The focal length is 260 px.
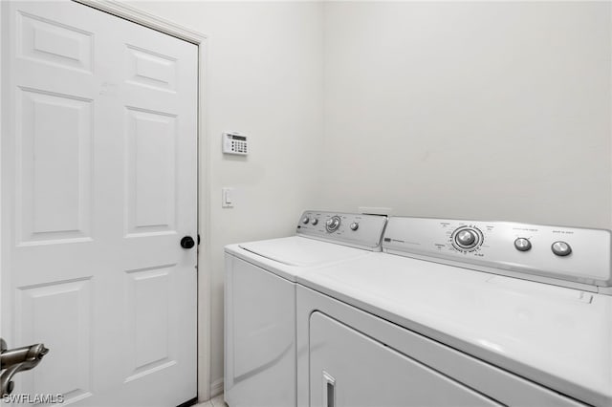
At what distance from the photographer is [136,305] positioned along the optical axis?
1.32 meters

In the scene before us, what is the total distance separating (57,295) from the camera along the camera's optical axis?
44.6 inches

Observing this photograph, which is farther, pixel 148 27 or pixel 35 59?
pixel 148 27

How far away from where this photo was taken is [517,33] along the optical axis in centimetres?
115

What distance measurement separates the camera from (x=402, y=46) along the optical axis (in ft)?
5.15

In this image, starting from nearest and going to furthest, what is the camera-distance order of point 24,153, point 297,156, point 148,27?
point 24,153 → point 148,27 → point 297,156

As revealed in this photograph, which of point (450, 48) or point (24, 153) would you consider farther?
point (450, 48)

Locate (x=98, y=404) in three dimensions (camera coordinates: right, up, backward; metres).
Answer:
(-0.99, -0.96, -1.23)

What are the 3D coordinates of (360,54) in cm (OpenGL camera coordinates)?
(38, 104, -180)

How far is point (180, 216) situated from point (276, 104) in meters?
1.00

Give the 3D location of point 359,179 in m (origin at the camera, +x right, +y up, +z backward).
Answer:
(0.37, 0.17, -1.81)

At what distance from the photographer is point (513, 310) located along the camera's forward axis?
62 cm

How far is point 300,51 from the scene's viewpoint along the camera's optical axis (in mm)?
1953

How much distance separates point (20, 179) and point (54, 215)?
183 mm

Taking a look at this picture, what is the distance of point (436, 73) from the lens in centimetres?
141

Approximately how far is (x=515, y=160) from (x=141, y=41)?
1909mm

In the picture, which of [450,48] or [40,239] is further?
[450,48]

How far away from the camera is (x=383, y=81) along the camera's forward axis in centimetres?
166

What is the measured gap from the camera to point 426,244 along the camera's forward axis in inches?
43.6

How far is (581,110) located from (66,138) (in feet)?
7.06

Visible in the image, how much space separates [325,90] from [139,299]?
1.91 metres

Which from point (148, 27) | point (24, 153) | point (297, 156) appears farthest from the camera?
point (297, 156)

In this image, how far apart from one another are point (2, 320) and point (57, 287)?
189mm
